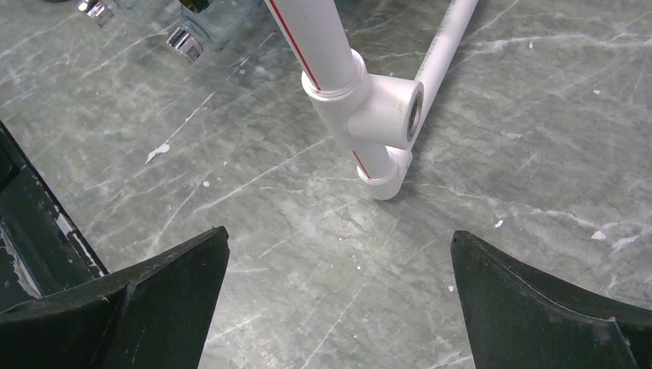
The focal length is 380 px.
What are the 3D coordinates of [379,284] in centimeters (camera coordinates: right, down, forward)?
(4.6, 8.5, 32.2)

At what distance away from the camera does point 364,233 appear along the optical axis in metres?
0.34

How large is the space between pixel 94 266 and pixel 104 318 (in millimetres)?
394

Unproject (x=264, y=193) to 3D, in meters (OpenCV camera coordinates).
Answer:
(-0.061, 0.009, 0.389)

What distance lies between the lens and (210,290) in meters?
0.14

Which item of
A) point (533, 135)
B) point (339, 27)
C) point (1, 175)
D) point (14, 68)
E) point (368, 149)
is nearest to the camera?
point (339, 27)

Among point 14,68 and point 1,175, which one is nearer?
point 1,175

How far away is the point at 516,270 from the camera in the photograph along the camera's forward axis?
0.313ft

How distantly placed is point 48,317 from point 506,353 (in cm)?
9.7

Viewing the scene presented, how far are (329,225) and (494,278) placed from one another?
10.26 inches

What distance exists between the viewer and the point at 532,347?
0.254ft

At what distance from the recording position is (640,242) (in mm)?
276

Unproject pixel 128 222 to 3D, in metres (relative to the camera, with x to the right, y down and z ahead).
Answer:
(-0.211, 0.041, 0.425)

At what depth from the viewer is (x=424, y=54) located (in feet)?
1.30

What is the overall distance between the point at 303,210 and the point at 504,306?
0.28 m

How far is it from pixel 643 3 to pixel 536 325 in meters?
0.43

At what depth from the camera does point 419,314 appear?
0.30 meters

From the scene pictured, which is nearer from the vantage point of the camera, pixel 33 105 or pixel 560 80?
pixel 560 80

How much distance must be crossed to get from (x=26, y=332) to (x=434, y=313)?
28.5cm

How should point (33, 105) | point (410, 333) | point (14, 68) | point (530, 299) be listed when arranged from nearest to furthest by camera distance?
point (530, 299)
point (410, 333)
point (33, 105)
point (14, 68)

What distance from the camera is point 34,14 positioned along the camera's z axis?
0.64 m

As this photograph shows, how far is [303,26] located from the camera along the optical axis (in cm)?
15.3

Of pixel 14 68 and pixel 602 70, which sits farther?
pixel 14 68
